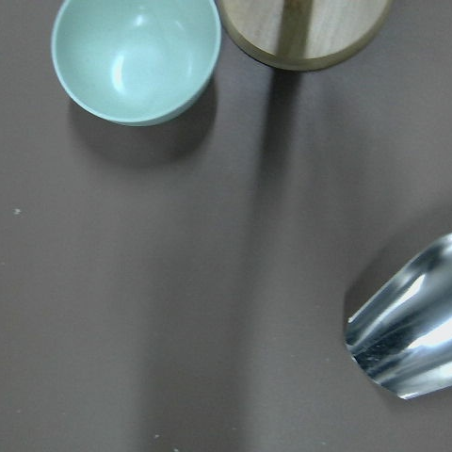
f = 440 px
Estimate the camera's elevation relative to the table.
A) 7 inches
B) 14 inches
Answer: B) 14 inches
